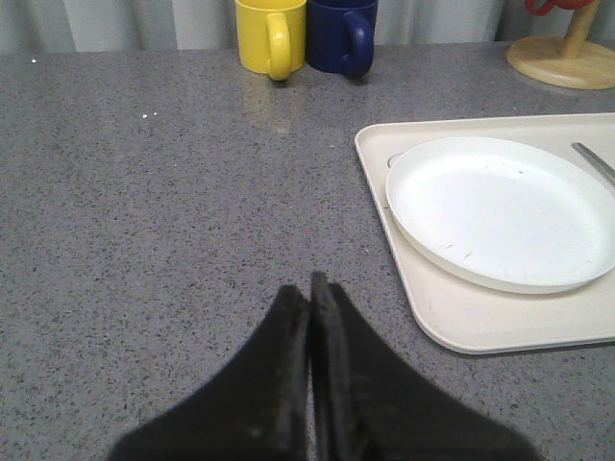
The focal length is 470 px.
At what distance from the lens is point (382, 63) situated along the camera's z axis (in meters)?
0.630

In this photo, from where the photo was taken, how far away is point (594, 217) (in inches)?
15.18

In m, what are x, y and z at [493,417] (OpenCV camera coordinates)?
(0.103, 0.116, 0.264)

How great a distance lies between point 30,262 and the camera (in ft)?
1.146

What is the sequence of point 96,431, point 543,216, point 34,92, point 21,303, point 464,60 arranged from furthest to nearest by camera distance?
point 464,60
point 34,92
point 543,216
point 21,303
point 96,431

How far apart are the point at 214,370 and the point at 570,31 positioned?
0.602m

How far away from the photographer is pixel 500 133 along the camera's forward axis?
49.2 cm

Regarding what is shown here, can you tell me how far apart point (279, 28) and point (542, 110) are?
1.028 ft

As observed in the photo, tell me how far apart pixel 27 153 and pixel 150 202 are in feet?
0.501

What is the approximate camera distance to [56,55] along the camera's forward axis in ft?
2.081

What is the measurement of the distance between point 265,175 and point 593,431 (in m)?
0.306

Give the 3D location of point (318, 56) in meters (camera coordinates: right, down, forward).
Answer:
(0.013, -0.194, 0.600)

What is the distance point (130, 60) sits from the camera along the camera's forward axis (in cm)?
62.4

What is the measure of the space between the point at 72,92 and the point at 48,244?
0.862 feet

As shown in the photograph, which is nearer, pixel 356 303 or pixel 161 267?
pixel 356 303

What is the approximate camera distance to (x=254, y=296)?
1.076 ft

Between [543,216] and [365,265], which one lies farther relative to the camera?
[543,216]

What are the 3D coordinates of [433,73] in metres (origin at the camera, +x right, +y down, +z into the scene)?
(0.162, -0.175, 0.610)

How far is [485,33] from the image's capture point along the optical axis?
69.0 cm

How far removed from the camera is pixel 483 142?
453 millimetres

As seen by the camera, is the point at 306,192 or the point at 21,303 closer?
the point at 21,303

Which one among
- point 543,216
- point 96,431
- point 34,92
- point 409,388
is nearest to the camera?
point 409,388

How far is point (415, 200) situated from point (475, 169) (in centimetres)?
7.8
